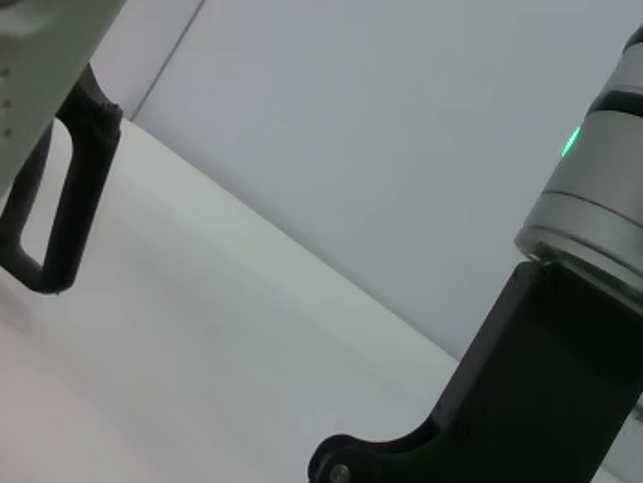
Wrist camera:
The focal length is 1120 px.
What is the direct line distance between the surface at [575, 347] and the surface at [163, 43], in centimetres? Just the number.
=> 74.5
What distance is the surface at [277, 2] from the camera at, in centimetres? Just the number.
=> 97.3
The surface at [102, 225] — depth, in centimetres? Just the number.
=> 71.4
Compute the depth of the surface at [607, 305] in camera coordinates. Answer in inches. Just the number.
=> 12.6
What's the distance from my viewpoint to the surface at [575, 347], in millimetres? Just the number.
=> 320
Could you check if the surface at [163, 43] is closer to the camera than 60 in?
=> yes
